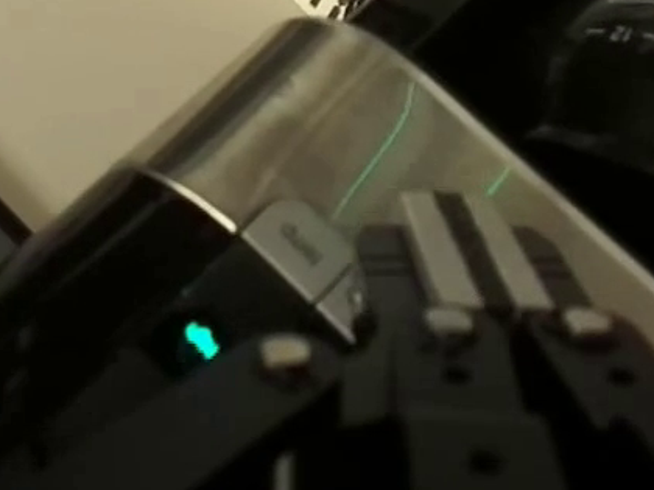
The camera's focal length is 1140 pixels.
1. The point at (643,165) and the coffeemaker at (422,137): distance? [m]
around 0.06m
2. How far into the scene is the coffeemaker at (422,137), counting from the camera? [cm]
around 19cm
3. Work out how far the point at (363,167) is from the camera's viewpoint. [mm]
around 185mm
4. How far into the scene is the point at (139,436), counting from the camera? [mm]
around 108mm
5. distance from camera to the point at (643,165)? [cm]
around 23cm
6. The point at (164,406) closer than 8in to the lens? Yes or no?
yes
